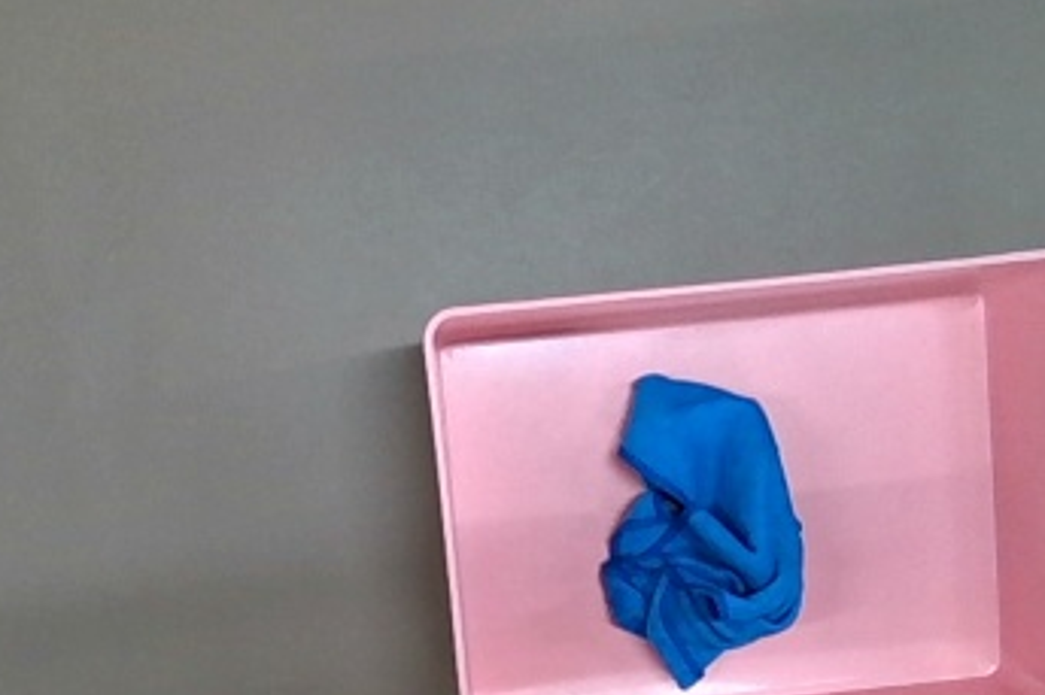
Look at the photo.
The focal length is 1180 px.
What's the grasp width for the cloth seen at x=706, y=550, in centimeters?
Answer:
9.4 cm
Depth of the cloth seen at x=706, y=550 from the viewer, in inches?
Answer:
23.8 in
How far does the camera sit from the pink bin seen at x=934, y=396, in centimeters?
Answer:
63.7 cm
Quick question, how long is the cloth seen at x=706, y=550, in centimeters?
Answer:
15.9 cm
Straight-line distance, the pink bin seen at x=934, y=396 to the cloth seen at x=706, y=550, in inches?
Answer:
6.3 in
